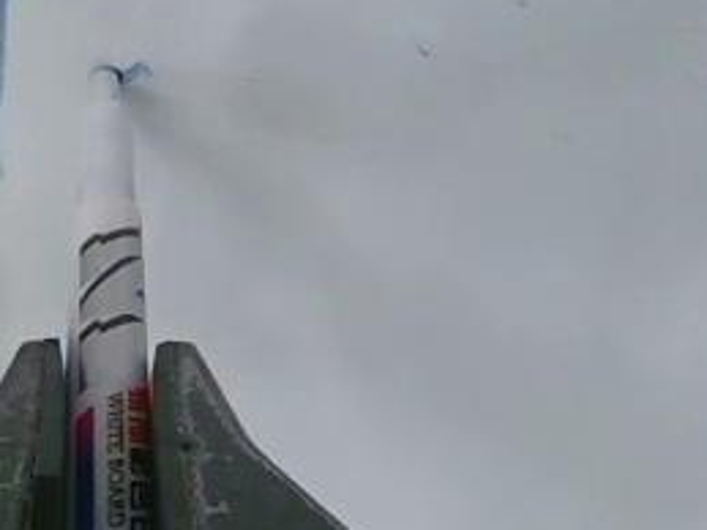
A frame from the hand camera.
| the whiteboard at pixel (634, 222) z distance from camera | 19.2 centimeters. |
| the marker at pixel (110, 249) range from camera | 13.9 centimeters. |
| Distance (the marker at pixel (110, 249), the whiteboard at pixel (634, 222)) | 9.0 centimeters. |
| depth reading for the spot at pixel (255, 321) | 21.9 centimeters. |
| the spot at pixel (214, 20) camera range | 17.3 centimeters. |
